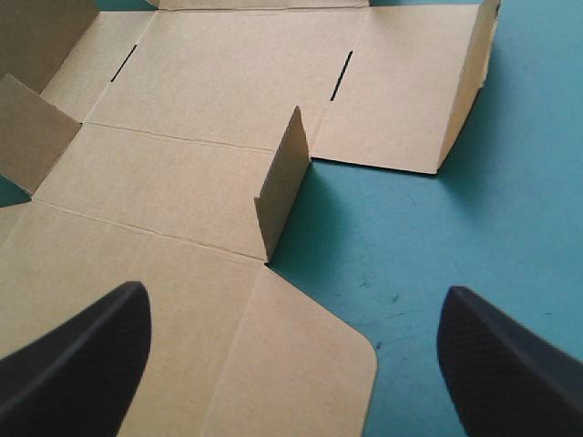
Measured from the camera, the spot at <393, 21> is 42.2 centimeters away.
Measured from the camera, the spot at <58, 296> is 38.5 centimeters away.
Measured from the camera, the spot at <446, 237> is 30.7 centimeters away.
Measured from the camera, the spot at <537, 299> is 27.1 centimeters away.
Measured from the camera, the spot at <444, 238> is 30.7 centimeters away.
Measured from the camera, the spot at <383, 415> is 26.7 centimeters away.
